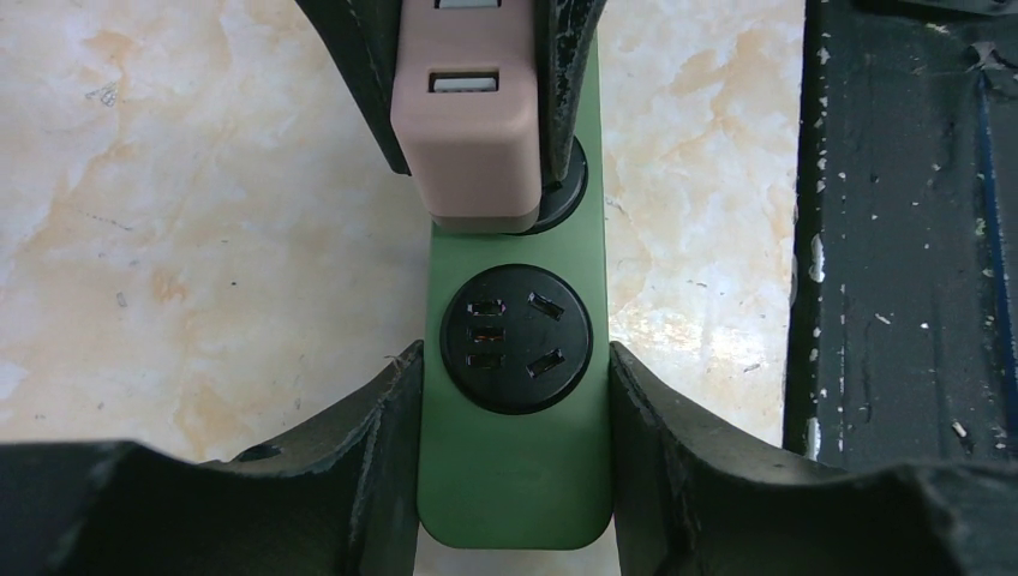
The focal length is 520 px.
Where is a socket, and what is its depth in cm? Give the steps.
Position in the image: (518, 341)
Edges: (442, 339), (592, 339)
Size in the image = 592 - 442 = 150 px
True size: about 3.6 cm
Distance = focal length * true size / size in the image = 520 * 3.6 / 150 = 12.5 cm
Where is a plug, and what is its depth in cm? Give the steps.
Position in the image: (465, 87)
Edges: (390, 117), (537, 117)
Size in the image = 537 - 390 = 147 px
True size: about 2.5 cm
Distance = focal length * true size / size in the image = 520 * 2.5 / 147 = 8.8 cm
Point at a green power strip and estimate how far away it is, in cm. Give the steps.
Position in the image: (514, 473)
Edges: (429, 297), (606, 297)
Size in the image = 606 - 429 = 177 px
True size: about 4.4 cm
Distance = focal length * true size / size in the image = 520 * 4.4 / 177 = 12.9 cm
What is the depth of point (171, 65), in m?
0.20
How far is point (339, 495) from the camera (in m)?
0.07
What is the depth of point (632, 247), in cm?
18.3
